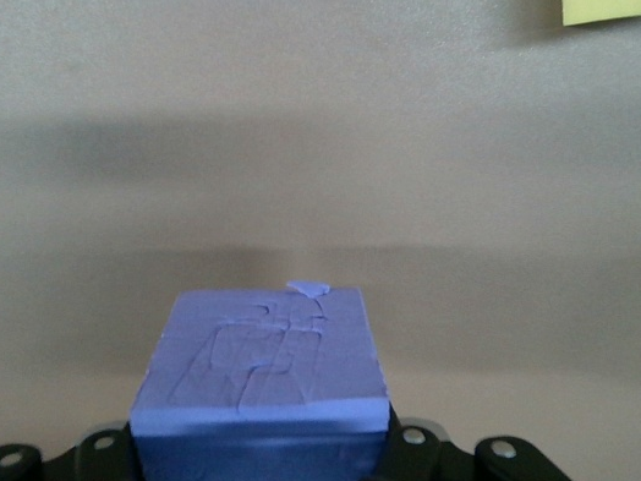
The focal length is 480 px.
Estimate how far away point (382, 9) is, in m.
0.203
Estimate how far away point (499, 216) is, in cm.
22.8
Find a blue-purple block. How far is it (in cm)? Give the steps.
Position in the image: (262, 403)
Edge pixels: (137, 394), (387, 394)
Size in pixels = 387 - 137 = 250 px
Actual size ≈ 6.2 cm
Distance = focal length · actual size / size in pixels = 480 · 6.2 / 250 = 11.9 cm
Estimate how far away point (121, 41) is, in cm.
21.2
